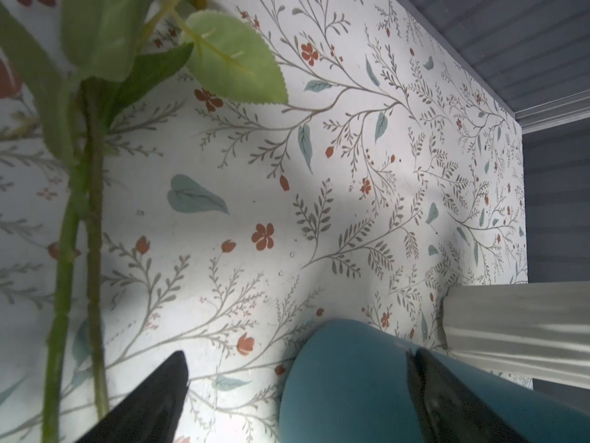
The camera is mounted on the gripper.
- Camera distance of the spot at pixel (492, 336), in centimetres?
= 24.5
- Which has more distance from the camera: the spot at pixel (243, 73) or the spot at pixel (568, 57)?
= spot at pixel (568, 57)
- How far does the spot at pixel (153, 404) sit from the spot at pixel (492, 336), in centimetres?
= 30.1
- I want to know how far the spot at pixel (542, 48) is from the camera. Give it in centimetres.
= 37.2
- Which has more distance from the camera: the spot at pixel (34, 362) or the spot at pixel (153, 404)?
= spot at pixel (34, 362)
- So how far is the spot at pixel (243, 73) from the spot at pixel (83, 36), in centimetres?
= 5.8
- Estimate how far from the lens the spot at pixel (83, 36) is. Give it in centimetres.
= 8.4
